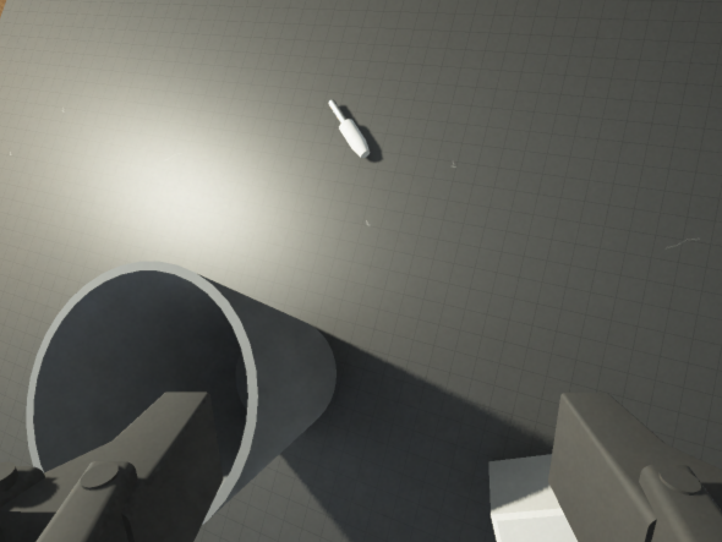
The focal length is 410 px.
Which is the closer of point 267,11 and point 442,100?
point 442,100

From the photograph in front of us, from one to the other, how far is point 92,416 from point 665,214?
0.810 ft

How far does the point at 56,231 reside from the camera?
282mm

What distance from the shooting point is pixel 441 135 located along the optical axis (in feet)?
0.708

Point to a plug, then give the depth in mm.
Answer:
[350,131], 221 mm

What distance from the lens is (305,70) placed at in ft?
0.809

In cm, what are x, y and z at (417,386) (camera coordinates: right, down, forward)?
(2.8, 5.6, 19.8)

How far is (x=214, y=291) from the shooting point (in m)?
0.123

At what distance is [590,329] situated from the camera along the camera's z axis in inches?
7.12

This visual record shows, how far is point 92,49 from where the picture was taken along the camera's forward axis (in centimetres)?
30.1

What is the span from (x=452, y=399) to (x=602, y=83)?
6.61 inches

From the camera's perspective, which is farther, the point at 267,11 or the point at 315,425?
the point at 267,11

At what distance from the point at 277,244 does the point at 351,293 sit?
53 millimetres

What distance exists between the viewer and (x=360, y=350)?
0.209m

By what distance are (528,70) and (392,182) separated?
0.088m

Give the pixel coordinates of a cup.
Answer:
[175, 349]

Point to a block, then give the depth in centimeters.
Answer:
(530, 518), 12.2 centimeters

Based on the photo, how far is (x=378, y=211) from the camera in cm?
21.9

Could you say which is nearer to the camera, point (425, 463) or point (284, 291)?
point (425, 463)

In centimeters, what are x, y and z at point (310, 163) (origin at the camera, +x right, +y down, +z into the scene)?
(-2.9, -6.1, 23.5)
